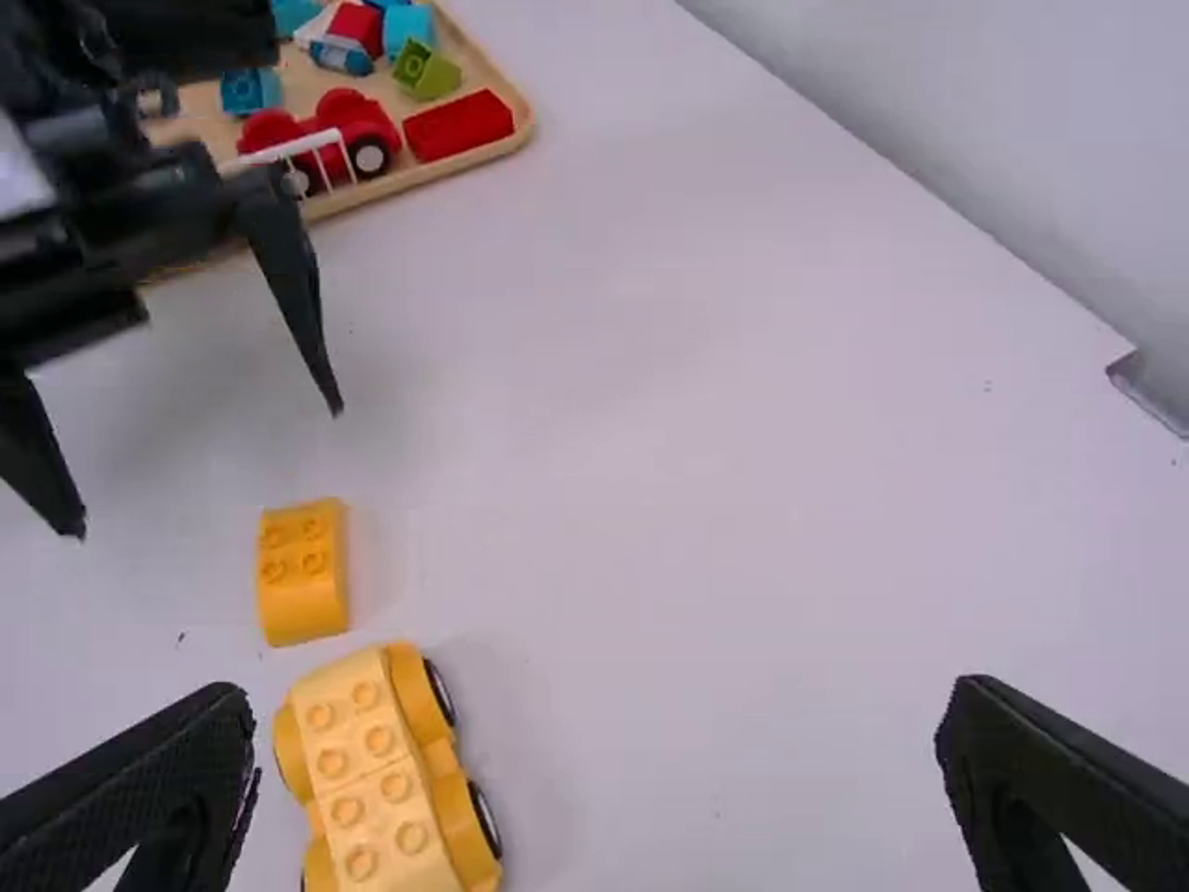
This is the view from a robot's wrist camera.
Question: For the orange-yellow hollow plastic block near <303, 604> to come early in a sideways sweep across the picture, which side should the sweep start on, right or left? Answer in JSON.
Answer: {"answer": "left"}

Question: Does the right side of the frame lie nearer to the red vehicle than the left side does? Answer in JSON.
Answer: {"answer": "no"}

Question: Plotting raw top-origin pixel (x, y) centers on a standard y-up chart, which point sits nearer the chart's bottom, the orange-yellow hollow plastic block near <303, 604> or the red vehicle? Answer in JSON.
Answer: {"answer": "the red vehicle"}

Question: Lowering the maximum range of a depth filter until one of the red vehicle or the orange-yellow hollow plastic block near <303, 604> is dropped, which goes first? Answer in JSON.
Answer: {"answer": "the red vehicle"}

